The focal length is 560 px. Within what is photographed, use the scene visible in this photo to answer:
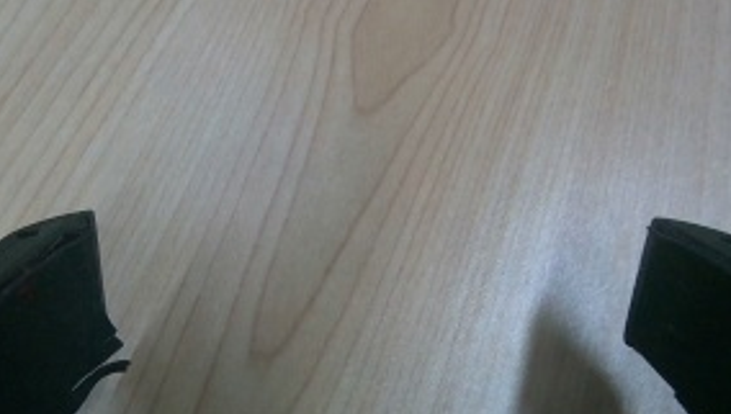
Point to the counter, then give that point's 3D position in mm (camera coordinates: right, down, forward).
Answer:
(310, 104), at (-13, -23, 128)

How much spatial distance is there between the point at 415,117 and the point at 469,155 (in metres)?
0.015

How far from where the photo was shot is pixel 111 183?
11.5cm

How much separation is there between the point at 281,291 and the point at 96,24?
0.278 ft

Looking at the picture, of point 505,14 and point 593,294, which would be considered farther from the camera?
point 505,14

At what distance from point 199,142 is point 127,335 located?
0.044 metres

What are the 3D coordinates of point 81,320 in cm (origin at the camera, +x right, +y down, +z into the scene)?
(-4.1, 1.6, 7.6)

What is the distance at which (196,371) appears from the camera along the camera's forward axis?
10.0cm

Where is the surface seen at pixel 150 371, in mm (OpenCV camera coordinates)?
(-40, 30, 99)

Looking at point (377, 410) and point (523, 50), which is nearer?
point (377, 410)

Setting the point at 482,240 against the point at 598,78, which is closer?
the point at 482,240

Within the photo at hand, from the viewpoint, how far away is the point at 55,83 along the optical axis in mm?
126

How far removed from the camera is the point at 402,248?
0.114m

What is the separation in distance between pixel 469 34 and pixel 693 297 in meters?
0.083

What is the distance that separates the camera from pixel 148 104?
0.409ft

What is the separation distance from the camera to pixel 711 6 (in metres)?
0.149

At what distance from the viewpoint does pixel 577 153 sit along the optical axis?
0.127 metres

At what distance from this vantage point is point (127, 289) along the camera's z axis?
4.16 inches
